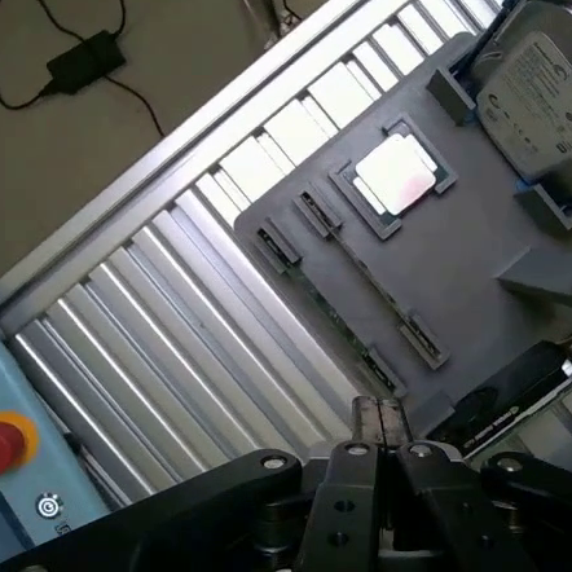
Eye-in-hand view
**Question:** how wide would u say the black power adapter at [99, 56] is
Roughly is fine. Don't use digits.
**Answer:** Nine centimetres

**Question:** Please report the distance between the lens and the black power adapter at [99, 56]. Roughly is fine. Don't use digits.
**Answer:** One hundred nineteen centimetres

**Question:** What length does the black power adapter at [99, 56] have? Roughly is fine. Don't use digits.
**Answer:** Twenty centimetres

